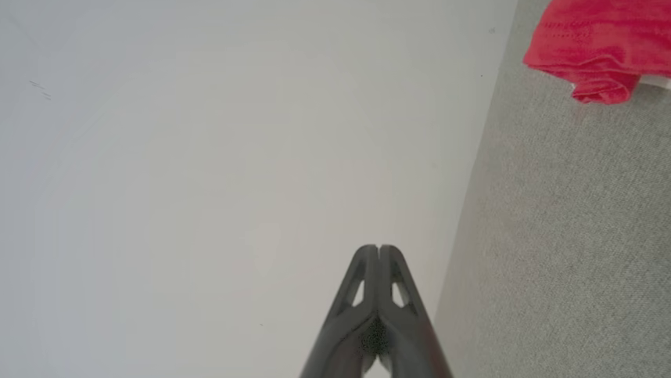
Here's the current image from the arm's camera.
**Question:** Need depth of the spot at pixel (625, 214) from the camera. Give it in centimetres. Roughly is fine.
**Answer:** 17 cm

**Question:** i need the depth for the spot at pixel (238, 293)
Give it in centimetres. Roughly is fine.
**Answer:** 80 cm

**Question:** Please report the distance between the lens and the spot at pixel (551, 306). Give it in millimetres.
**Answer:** 226 mm

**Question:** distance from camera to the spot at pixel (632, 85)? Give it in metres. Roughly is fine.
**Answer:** 0.15 m

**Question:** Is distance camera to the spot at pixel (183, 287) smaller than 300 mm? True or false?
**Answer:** False

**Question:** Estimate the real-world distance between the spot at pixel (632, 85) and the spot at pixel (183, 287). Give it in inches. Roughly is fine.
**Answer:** 32 in

